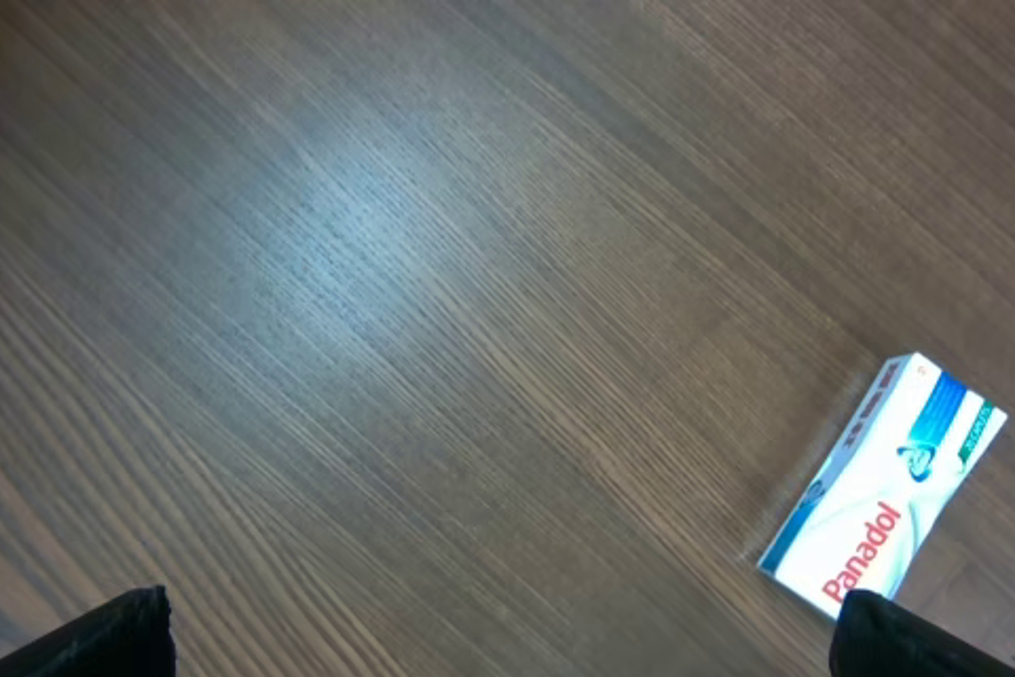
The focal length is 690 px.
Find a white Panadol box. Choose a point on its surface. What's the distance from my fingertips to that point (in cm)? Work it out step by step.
Where the fingertips would meet: at (498, 624), depth ≈ 9.5 cm
White Panadol box: at (925, 424), depth ≈ 30.0 cm
Ahead = object depth - fingertip depth = 30.0 - 9.5 = 20.5 cm
Right of the fingertips ≈ 18.5 cm
Down from the fingertips ≈ -1.5 cm
Straight-line distance = √(ahead² + right² + down²) = √(20.5² + 18.5² + (-1.5)²) = 27.7 cm
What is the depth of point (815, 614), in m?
0.316
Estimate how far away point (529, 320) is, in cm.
32.4
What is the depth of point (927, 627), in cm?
7.9
